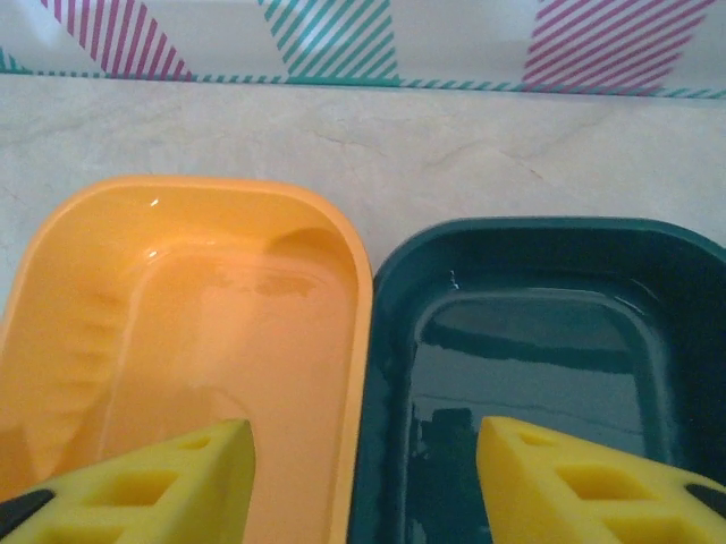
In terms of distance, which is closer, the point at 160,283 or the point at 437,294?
the point at 437,294

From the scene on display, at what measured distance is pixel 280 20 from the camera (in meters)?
0.30

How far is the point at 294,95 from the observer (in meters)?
0.33

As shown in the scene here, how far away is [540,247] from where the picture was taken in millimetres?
217

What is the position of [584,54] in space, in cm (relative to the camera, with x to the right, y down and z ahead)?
(14.2, -13.7, 27.7)

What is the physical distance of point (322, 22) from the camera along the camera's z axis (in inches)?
11.55

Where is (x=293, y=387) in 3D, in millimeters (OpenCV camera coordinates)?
(-38, 67, 263)

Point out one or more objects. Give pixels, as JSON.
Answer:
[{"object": "yellow tub", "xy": [361, 295]}]

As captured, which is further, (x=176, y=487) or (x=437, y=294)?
(x=437, y=294)

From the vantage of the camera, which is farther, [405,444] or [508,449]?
[405,444]

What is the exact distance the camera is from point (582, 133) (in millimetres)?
285

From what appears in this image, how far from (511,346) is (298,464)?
13.5 cm

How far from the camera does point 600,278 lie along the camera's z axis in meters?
0.24

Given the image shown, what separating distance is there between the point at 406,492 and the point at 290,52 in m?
0.30

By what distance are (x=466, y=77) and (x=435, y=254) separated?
0.16 meters

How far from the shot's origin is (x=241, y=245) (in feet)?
0.93

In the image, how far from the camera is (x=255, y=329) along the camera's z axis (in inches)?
10.91

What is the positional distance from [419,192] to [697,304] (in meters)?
0.16
